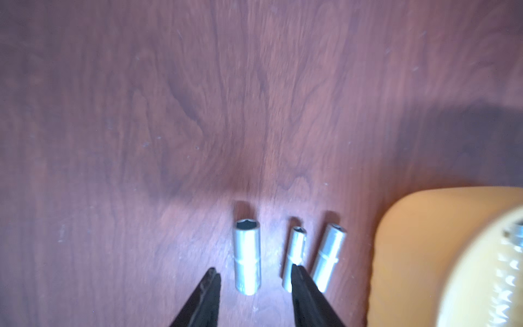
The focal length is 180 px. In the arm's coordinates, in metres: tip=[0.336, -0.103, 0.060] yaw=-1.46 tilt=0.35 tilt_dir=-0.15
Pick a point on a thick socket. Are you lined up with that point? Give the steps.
Thick socket: at (246, 255)
Where the gripper would land: (254, 238)
Gap right in the picture ≈ -0.005 m
Gap up in the picture ≈ -0.011 m
Picture right, in the arm's axes = (cos(yaw), sin(yaw)) = (cos(-1.46), sin(-1.46)) = (0.111, -0.994)
Picture up, in the arm's axes = (-sin(yaw), cos(yaw)) = (0.994, 0.111)
Move = gap right · picture right + gap up · picture up = -0.005 · (0.111, -0.994) + (-0.011) · (0.994, 0.111) = (-0.011, 0.004) m
Target = tip + move = (0.336, -0.103) + (-0.011, 0.004) = (0.325, -0.099) m
Length of the move = √((-0.011)² + 0.004²) = 0.012 m
Lined up (within 0.02 m)? 0.012 < 0.02, so yes
